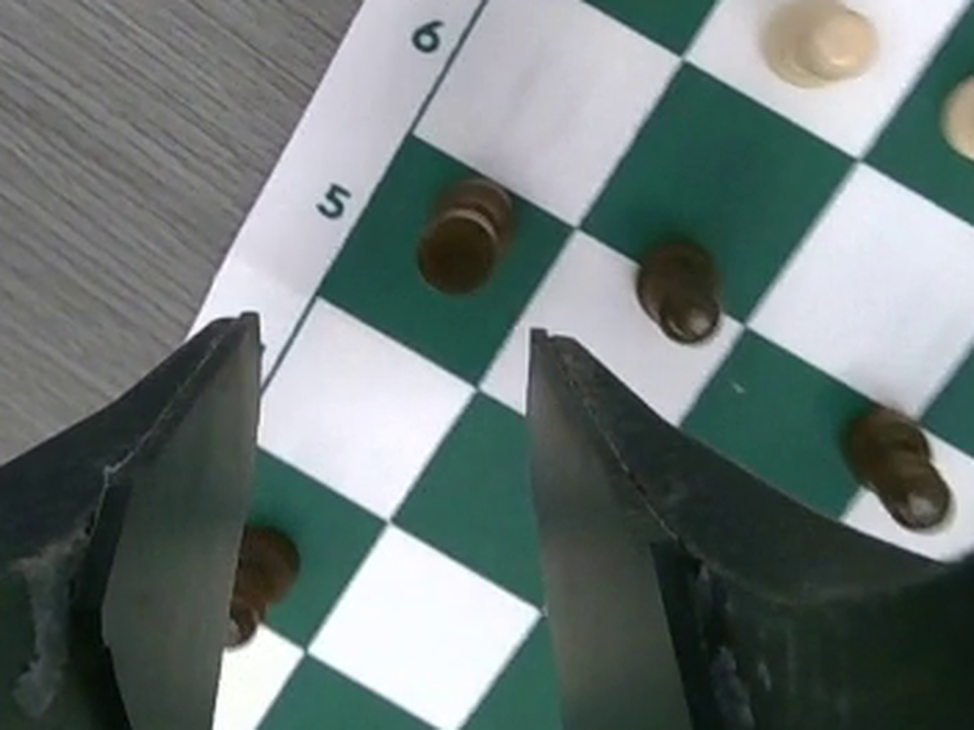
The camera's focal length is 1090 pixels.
(1) If the arm jogs its gripper a bit to the right in the camera image, does that move it away from or toward the dark brown pawn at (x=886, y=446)?
a: away from
b: toward
Solution: b
(2) With 12 o'clock as straight ahead, which is closer to the direction of the dark brown pawn for a viewer at the camera looking where it looks: 3 o'clock or 9 o'clock?
a: 3 o'clock
b: 9 o'clock
Solution: a
(3) If the photo were flipped horizontally, which side would the board at (x=917, y=280) be on, left or right?
a: left
b: right
Solution: a
